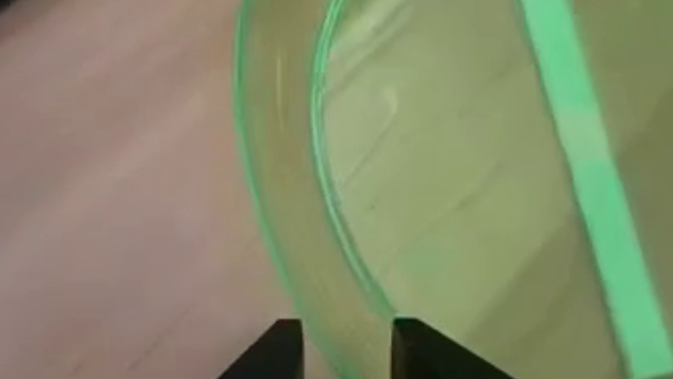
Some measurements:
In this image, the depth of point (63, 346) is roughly 3.9 in.
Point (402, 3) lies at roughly 5.4 in from the camera.
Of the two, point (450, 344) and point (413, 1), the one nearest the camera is point (450, 344).
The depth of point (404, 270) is 4.9 in.
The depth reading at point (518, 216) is 5.3 in.
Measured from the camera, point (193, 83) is 4.7 in away.
